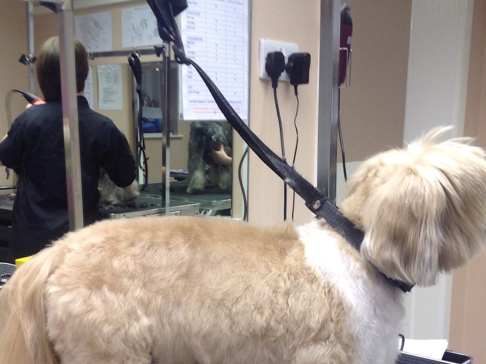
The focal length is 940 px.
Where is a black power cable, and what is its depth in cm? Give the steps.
Position in the image: (275, 75)
Edges: (273, 51), (285, 219)
Apparent size = sqrt((285 - 273)**2 + (219 - 51)**2) = 168 px
Physical size ~ 37.1 cm
Distance = focal length * physical size / apparent size = 940 * 37.1 / 168 = 207.6 cm
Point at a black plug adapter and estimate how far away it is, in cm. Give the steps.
Position in the image: (274, 66)
Edges: (274, 87), (275, 51)
Apparent size = sqrt((275 - 274)**2 + (87 - 51)**2) = 36 px
Physical size ~ 8.0 cm
Distance = focal length * physical size / apparent size = 940 * 8.0 / 36 = 208.9 cm
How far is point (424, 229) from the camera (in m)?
1.367
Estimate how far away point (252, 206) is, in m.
2.151
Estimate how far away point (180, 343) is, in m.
1.383
